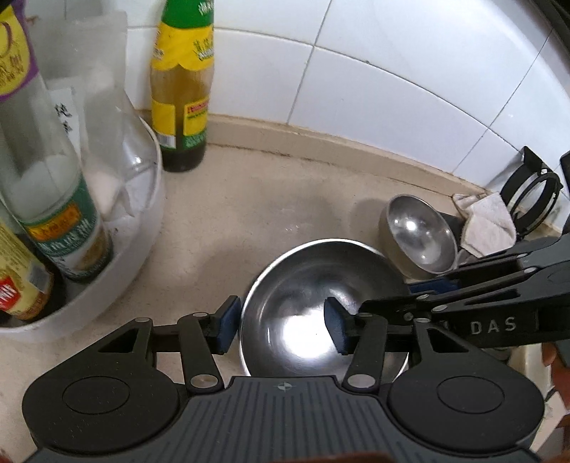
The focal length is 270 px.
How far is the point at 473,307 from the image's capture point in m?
0.087

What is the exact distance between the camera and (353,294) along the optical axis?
16.9 cm

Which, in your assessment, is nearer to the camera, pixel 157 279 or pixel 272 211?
pixel 157 279

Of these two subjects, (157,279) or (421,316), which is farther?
(157,279)

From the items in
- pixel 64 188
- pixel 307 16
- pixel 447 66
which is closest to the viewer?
pixel 64 188

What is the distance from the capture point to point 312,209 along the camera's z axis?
0.333 meters

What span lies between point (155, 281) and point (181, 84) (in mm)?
191

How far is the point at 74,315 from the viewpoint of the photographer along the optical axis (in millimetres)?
153

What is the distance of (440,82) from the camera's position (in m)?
0.277

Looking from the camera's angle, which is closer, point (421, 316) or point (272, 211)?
point (421, 316)

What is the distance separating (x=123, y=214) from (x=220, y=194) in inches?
4.62

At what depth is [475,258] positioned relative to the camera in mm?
359

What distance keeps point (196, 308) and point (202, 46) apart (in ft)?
0.798

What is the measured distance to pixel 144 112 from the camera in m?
0.299

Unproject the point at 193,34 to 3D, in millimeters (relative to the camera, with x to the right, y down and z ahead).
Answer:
(-80, -180, 172)

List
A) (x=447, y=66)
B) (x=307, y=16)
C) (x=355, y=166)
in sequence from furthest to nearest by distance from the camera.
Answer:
(x=355, y=166) → (x=447, y=66) → (x=307, y=16)

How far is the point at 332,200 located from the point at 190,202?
18.3 centimetres

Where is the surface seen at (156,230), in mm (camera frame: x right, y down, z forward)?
(-124, -9, 238)

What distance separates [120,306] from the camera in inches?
8.24

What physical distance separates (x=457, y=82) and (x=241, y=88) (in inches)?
12.02

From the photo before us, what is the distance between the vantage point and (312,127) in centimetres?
35.6

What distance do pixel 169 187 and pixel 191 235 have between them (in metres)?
0.074

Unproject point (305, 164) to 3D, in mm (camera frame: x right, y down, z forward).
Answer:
(32, -111, 379)
